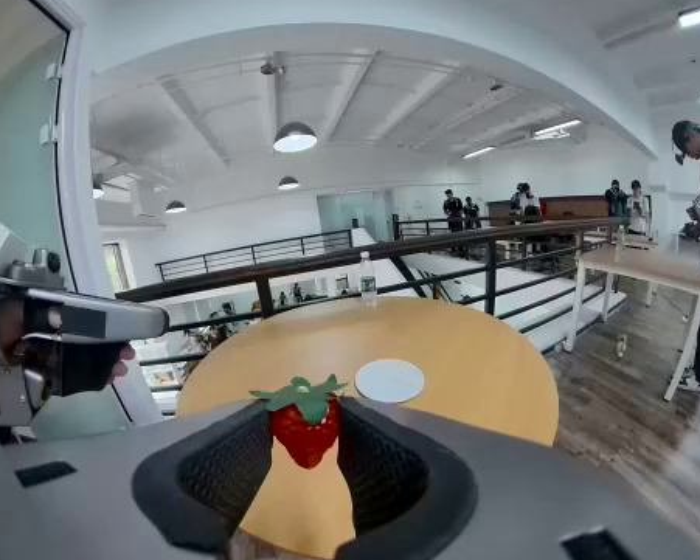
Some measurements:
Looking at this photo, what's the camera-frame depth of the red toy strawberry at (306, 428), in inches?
3.8in
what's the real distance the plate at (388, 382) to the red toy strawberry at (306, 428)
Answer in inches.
18.4in
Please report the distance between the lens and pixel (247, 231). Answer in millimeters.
5760mm
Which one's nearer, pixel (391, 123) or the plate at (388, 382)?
the plate at (388, 382)
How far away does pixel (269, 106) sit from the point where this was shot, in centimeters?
339.8cm
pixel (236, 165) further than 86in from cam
yes
